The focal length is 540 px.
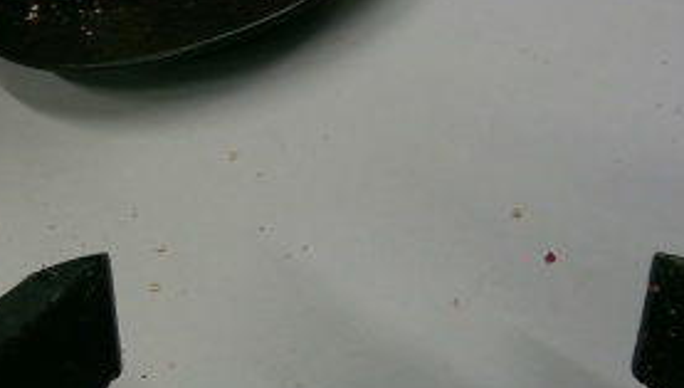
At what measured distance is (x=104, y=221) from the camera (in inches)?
6.74

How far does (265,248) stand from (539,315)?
74 millimetres

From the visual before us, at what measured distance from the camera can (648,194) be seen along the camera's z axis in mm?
142

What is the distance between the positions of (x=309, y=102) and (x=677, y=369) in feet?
0.450

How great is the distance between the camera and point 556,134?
6.30 inches

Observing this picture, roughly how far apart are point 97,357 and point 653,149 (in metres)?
0.146

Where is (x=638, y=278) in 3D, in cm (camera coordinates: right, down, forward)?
(7.0, 2.0, 12.8)

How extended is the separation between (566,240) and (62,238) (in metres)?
0.151

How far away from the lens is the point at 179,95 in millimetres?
205

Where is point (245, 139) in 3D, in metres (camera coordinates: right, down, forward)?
(-0.033, -0.018, 0.183)

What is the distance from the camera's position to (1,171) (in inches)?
7.72

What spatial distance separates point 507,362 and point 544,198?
48 mm

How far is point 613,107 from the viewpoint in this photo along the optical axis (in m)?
0.163

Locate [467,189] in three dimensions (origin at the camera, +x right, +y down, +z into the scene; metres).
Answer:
(0.035, -0.001, 0.153)

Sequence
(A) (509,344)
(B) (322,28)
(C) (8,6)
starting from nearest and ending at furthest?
(A) (509,344), (B) (322,28), (C) (8,6)

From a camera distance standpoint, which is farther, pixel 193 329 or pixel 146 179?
pixel 146 179

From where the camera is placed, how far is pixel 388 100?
18.2 centimetres

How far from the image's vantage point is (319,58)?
20.4cm

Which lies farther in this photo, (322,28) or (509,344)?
(322,28)

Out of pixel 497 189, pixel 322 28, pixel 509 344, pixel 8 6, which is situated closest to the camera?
pixel 509 344

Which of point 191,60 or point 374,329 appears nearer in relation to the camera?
point 374,329

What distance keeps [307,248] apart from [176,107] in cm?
8.7

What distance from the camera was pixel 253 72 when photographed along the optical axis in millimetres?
206
